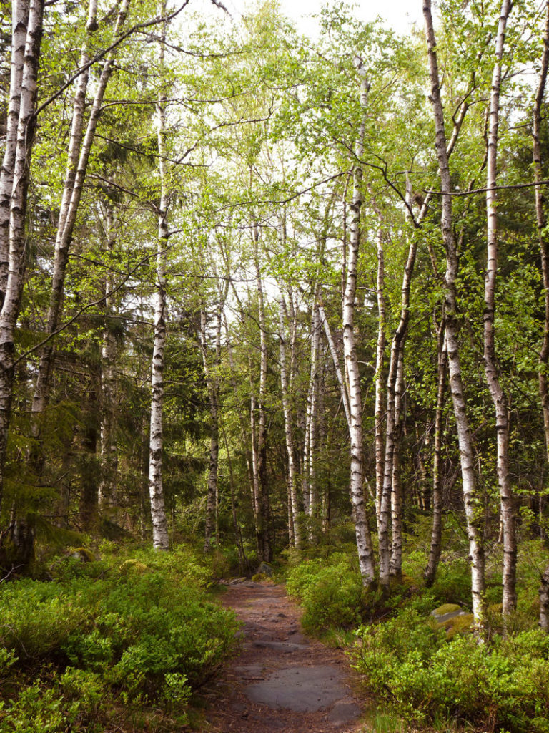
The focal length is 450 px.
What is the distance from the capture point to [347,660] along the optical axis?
6.75m

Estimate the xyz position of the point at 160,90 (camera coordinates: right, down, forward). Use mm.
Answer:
(-2162, -5227, 8602)

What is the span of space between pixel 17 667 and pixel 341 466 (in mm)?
10977

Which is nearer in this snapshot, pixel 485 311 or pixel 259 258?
pixel 485 311

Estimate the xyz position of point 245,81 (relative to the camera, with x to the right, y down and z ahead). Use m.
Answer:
(-0.57, -5.56, 8.86)

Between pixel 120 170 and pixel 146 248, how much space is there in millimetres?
3904

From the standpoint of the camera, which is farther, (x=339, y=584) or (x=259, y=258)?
(x=259, y=258)

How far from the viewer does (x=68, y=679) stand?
368cm

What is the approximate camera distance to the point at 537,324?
7754mm

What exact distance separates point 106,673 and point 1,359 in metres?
3.00

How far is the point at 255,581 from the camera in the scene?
49.5ft

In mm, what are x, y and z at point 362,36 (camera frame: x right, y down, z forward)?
(1774, -6683, 9188)

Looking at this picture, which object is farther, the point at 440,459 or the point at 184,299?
the point at 184,299

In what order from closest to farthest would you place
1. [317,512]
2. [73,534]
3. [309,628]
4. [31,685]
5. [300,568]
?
[31,685], [73,534], [309,628], [300,568], [317,512]

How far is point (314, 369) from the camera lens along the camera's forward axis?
16172mm

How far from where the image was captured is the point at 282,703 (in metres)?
5.25

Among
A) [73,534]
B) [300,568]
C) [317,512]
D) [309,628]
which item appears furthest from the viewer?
[317,512]

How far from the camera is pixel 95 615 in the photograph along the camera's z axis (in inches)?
190

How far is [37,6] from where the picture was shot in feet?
15.5

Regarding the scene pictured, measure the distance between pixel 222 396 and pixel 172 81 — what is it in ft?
44.3

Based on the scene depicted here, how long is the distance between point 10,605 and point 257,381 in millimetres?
15085

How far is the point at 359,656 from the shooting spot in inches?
222

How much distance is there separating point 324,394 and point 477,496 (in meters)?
16.2
